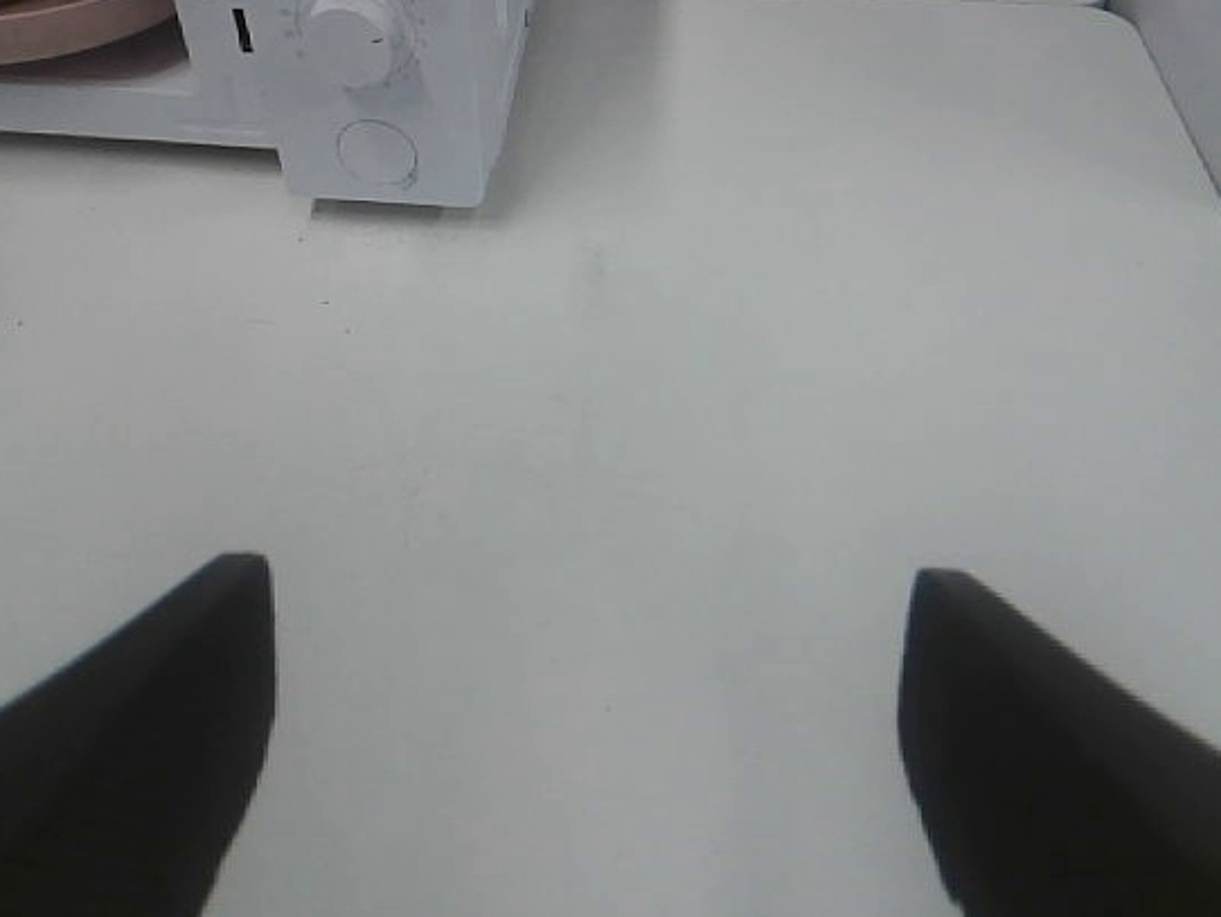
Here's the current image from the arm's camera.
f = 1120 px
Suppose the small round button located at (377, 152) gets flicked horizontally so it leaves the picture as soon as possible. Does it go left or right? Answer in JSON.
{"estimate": "left"}
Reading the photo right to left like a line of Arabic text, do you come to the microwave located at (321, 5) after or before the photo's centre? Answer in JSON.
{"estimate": "after"}
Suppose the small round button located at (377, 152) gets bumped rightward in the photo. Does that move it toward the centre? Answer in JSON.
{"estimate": "yes"}
